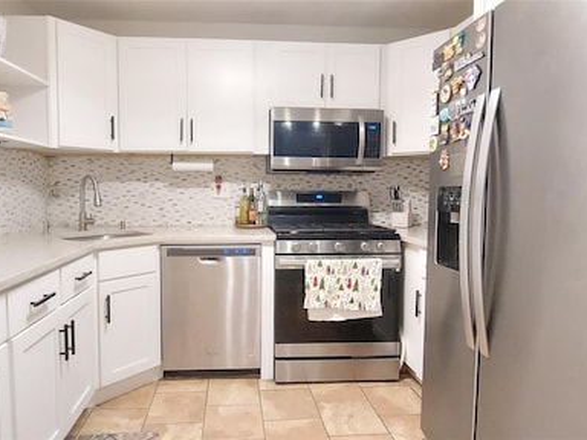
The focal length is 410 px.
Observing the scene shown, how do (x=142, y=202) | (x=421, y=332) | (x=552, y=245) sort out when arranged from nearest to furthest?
(x=552, y=245), (x=421, y=332), (x=142, y=202)

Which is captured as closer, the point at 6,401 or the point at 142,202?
the point at 6,401

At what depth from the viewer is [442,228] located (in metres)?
1.64

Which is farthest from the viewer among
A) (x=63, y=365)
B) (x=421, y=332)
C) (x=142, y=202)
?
(x=142, y=202)

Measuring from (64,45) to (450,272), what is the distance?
2256 mm

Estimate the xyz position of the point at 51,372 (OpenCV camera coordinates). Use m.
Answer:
(-0.93, 0.58, 1.48)

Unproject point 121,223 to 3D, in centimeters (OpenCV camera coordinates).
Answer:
(-118, 3, 268)

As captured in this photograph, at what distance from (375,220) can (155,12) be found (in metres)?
2.07

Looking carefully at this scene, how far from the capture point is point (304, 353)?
2.42 meters

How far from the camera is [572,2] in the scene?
103 centimetres

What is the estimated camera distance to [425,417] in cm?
180

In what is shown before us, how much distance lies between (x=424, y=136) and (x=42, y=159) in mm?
2442

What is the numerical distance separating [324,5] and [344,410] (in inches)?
93.1

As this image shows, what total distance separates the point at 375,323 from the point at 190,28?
2.29 metres

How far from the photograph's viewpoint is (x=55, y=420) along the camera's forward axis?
60.3 inches

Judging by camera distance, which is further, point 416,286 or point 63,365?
point 416,286

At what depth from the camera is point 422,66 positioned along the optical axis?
2575 millimetres

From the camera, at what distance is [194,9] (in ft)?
8.45

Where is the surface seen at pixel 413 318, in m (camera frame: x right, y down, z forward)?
(0.65, 0.55, 2.37)

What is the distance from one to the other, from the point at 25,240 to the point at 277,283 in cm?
135

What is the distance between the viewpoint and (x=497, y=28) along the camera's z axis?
1.28 metres

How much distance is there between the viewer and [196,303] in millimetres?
2306

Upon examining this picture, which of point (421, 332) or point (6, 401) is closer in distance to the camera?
point (6, 401)
